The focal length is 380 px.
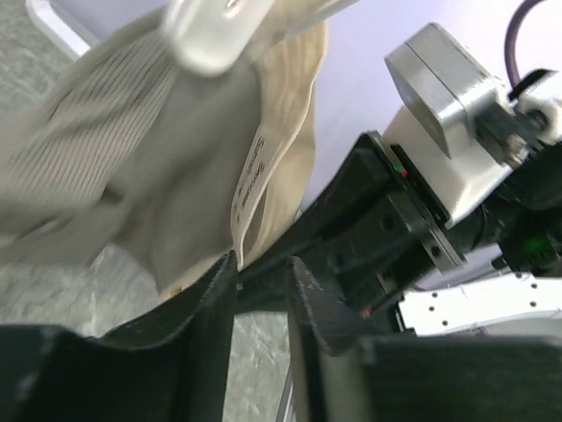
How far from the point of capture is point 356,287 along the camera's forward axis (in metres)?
0.201

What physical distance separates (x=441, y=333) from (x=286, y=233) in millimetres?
332

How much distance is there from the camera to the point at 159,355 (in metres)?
0.055

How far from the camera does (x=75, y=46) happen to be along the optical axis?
54.3 cm

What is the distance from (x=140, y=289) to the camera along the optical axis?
0.431 m

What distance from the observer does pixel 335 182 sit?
0.192 m

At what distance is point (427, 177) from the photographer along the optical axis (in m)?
0.178

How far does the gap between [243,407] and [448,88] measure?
0.421 metres

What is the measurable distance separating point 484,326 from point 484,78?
1.316 feet

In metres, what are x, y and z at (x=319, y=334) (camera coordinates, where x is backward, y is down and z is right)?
(-0.071, 0.023, 0.007)

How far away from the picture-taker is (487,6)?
503mm

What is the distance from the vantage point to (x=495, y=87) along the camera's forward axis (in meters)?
0.130

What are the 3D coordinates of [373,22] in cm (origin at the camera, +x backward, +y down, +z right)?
(-54.5, -27.3, 13.4)

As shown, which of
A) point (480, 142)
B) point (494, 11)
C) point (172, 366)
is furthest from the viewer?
point (494, 11)

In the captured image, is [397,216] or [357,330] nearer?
[357,330]

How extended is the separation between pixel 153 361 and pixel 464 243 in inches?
8.26

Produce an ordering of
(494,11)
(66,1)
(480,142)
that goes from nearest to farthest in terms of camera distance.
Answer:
(480,142)
(494,11)
(66,1)

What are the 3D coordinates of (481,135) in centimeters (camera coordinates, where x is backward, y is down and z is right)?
(-14.5, -2.9, 7.7)

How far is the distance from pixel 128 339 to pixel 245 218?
13.2 centimetres

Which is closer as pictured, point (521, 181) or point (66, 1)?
point (521, 181)

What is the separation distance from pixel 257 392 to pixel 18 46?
556mm

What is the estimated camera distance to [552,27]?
0.482 metres

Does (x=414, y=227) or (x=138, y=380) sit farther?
(x=414, y=227)
